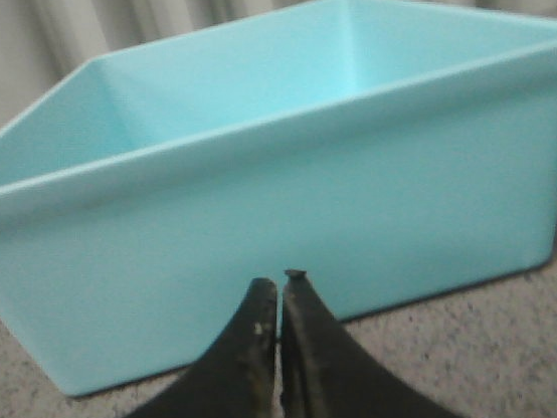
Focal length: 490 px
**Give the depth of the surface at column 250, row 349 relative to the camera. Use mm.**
About 79 millimetres from the camera.

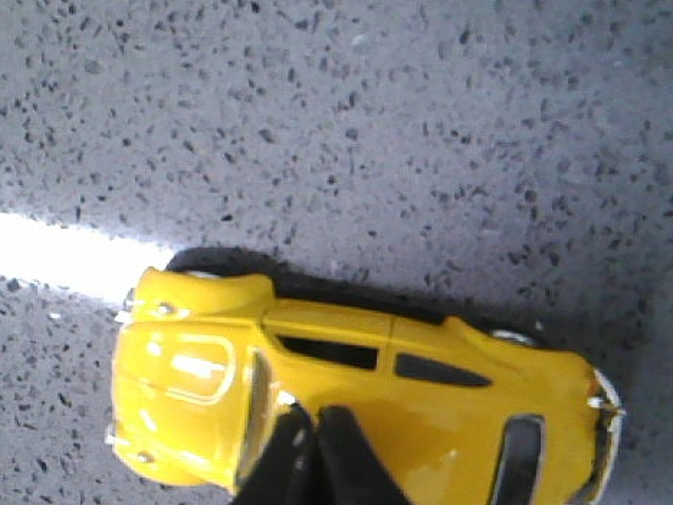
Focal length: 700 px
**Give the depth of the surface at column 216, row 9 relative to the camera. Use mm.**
About 153 millimetres from the camera.

